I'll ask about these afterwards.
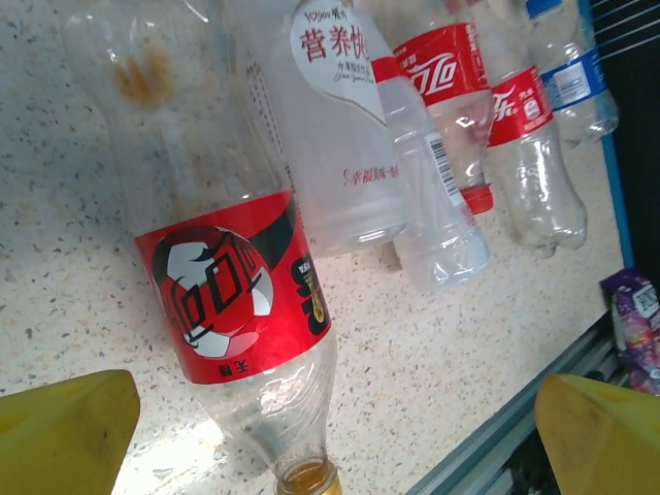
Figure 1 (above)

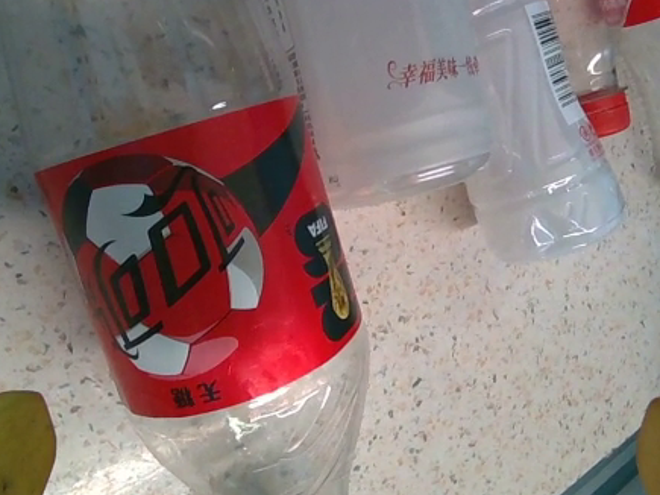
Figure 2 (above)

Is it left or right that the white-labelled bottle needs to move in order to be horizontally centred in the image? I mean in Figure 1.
left
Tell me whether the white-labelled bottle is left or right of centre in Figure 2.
right
